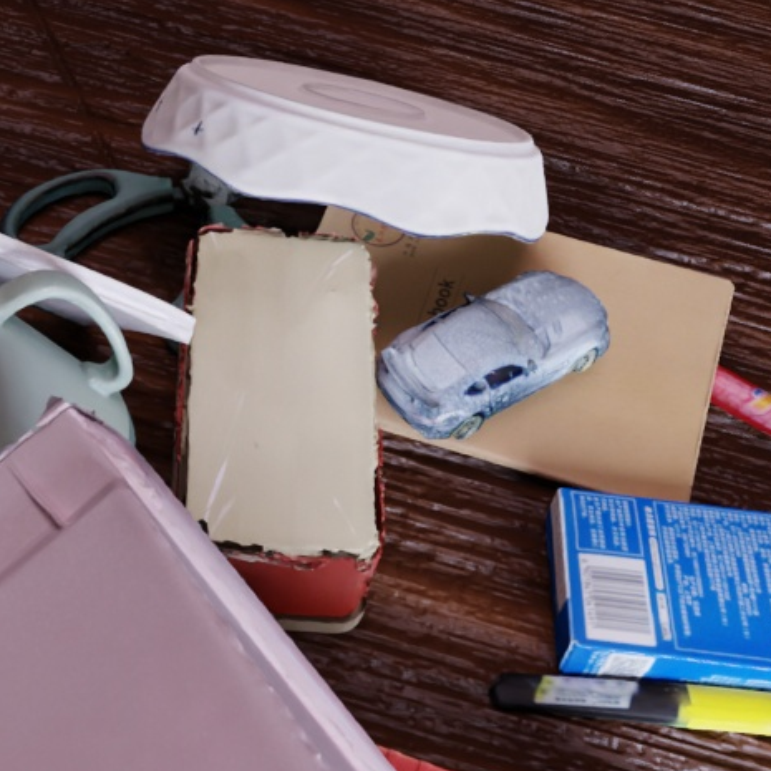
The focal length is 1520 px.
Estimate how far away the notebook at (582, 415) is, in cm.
73.7
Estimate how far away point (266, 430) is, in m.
0.604
